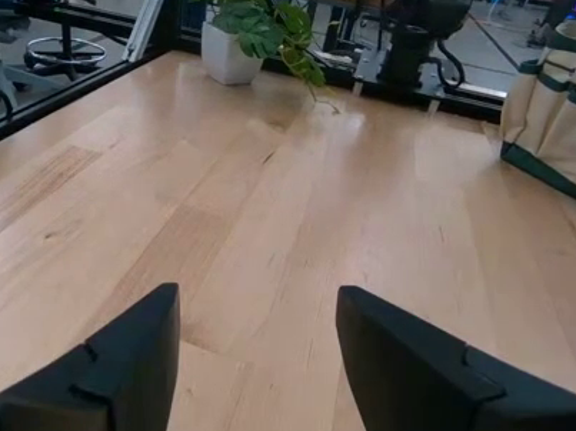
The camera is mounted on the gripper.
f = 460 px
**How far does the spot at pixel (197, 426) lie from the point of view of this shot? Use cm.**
20.8cm.

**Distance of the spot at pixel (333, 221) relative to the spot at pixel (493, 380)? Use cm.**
31.7cm.

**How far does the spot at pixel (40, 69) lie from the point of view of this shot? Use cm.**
249.5cm.

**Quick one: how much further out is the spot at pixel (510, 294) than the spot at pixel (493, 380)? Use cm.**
28.3cm.

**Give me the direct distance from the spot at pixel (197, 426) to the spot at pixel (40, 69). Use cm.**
283.0cm.

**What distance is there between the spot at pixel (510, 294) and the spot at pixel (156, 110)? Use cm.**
38.3cm.

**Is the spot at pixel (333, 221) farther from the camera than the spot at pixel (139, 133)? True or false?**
False.

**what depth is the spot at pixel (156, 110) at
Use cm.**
50.6cm.

